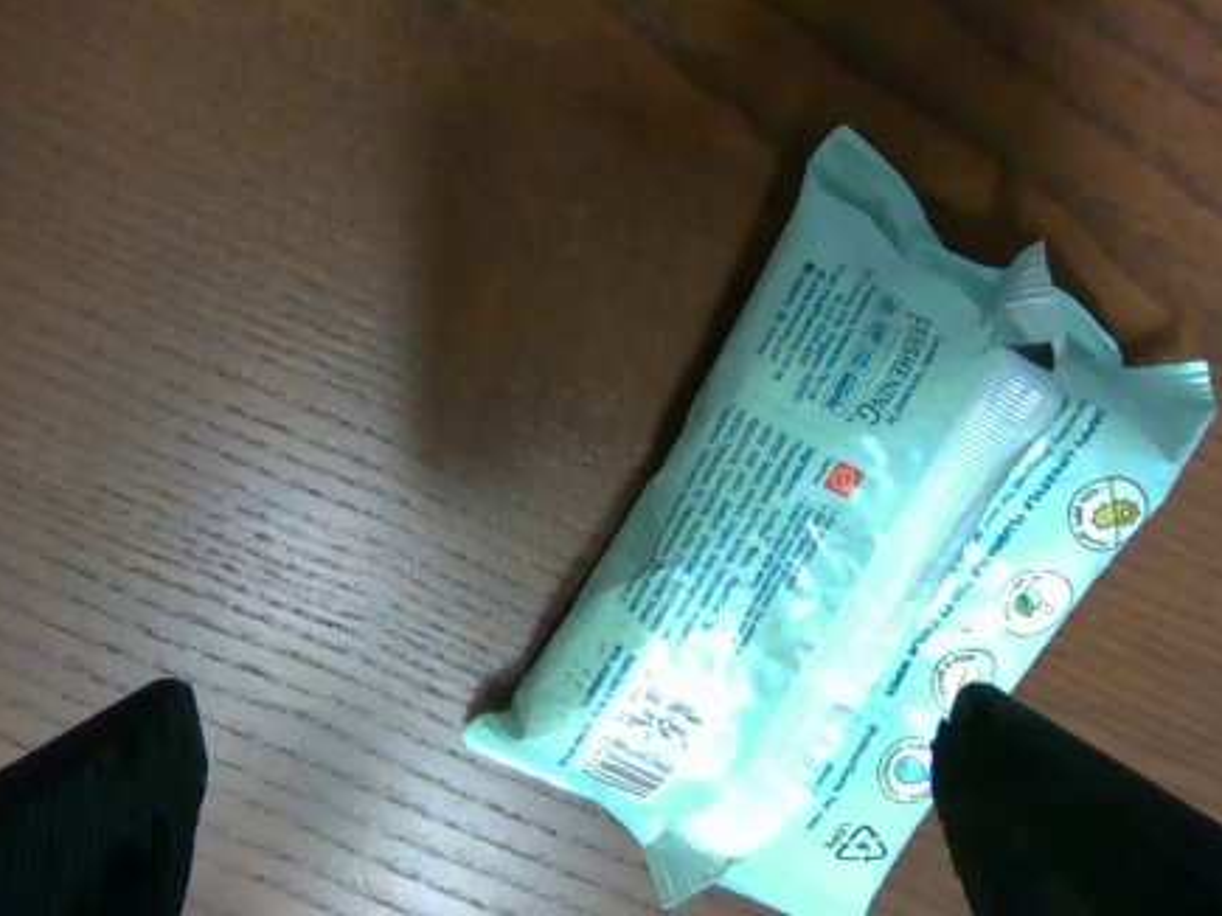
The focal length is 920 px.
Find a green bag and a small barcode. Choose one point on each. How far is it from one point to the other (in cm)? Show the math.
Green bag: at (903, 493), depth: about 14.9 cm
Small barcode: at (641, 737), depth: about 16.1 cm
Difference in the image plane: about 6.1 cm
Depth difference = 16.1 - 14.9 = 1.2 cm
Total distance = sqrt(difference in the image plane^2 + depth difference^2) = sqrt(6.1^2 + 1.2^2) = 6.2 cm
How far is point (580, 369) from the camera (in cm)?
17.0
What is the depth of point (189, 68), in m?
0.158
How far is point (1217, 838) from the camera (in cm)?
6.2
